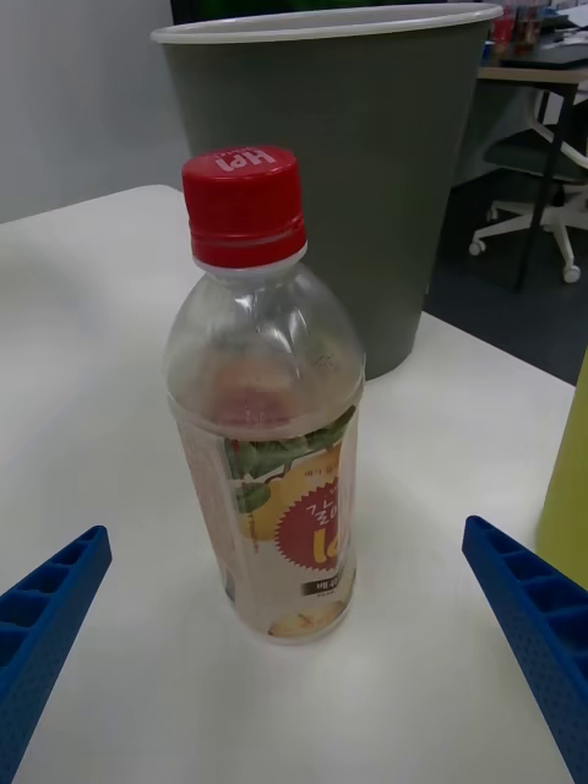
narrower than 12cm, the bottle at <263, 385>?
a) No b) Yes
b
For a two-finger grasp, how wide is the red cap?
a) 2.9cm b) 4.3cm
a
